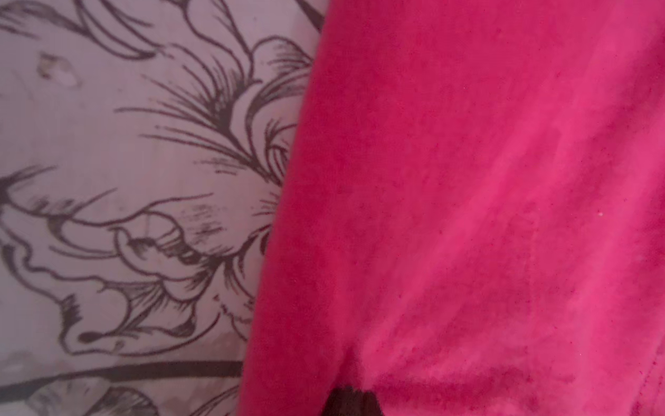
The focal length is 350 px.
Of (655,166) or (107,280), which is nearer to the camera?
(107,280)

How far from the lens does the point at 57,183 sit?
7.2cm

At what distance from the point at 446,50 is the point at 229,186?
0.060 metres

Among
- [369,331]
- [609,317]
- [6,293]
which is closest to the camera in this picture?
[6,293]

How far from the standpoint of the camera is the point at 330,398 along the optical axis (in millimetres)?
89

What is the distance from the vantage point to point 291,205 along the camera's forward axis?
8.5 cm

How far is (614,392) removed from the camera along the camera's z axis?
12.5 centimetres

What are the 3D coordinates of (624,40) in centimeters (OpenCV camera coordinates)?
(8.4, -4.5, 9.6)

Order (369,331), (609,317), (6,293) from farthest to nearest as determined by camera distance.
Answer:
1. (609,317)
2. (369,331)
3. (6,293)

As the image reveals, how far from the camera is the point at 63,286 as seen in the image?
0.075 metres

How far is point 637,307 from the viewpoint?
0.116 metres

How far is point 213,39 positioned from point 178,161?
2.5cm

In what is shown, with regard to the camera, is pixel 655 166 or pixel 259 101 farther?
pixel 655 166

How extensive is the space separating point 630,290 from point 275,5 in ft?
0.455

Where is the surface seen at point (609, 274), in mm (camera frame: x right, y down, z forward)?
(93, 21, 113)

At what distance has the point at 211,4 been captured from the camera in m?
0.075

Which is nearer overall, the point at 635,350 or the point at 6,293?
the point at 6,293

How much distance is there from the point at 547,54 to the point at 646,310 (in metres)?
0.092

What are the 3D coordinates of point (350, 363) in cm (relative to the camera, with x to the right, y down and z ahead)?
(0.5, 3.8, 9.2)

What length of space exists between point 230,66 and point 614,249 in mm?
125

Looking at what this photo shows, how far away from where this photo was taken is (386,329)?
0.311 ft

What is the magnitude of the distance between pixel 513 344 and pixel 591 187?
5.0 cm

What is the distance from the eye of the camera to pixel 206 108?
7.8cm
